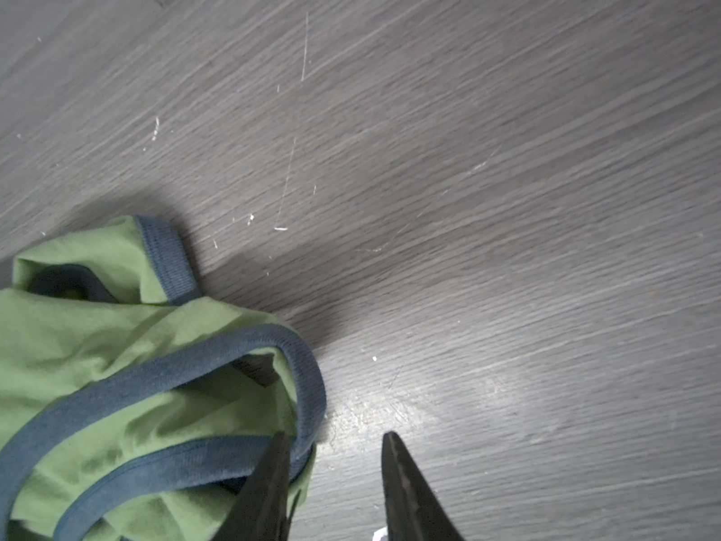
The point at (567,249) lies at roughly fourteen centimetres from the camera.
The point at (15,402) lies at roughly fourteen centimetres from the camera.
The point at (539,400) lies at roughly fifteen centimetres from the camera.
